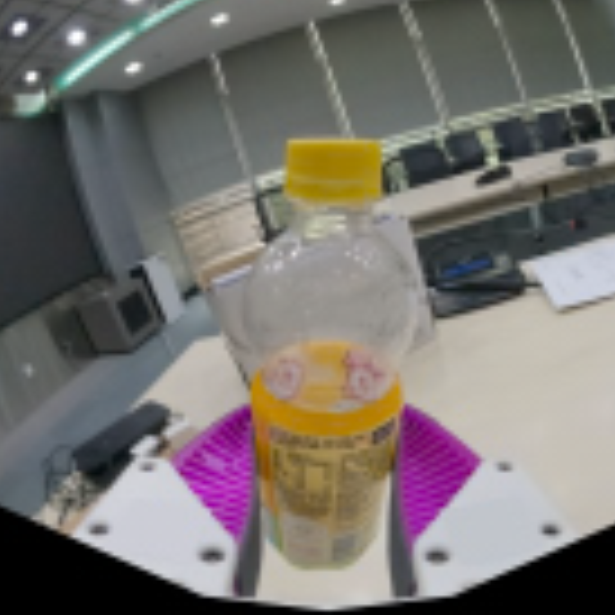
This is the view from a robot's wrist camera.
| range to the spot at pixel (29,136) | 306.0 cm |
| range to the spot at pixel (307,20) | 411.3 cm |
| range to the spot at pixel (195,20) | 310.6 cm |
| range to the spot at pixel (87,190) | 377.1 cm |
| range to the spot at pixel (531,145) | 416.7 cm |
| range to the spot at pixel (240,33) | 391.4 cm |
